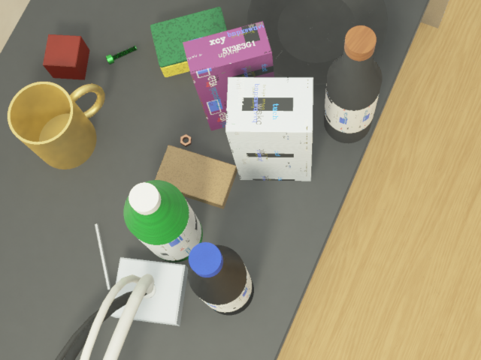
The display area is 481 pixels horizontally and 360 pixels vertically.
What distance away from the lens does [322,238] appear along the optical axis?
2.985ft

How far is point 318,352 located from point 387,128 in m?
0.541

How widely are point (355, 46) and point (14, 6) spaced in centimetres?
84.7

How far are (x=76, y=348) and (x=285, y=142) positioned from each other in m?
0.303

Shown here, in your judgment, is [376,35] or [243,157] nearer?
[243,157]

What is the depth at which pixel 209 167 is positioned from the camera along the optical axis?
0.924 metres

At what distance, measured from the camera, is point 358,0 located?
0.980 metres

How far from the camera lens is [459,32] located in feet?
5.906

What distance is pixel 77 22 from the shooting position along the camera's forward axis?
1017 millimetres

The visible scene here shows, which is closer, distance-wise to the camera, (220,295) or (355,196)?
(220,295)

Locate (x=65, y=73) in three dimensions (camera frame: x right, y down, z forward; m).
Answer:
(-0.228, -0.140, 0.975)

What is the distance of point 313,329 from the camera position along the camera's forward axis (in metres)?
1.640

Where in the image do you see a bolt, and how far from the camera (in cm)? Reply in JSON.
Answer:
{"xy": [120, 55], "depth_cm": 99.0}

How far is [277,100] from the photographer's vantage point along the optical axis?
2.507 feet

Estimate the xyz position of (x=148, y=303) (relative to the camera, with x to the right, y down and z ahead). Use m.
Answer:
(-0.108, 0.145, 0.875)

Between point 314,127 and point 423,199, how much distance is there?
822 millimetres

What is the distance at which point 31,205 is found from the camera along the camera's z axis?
952 mm

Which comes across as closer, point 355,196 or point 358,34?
point 358,34
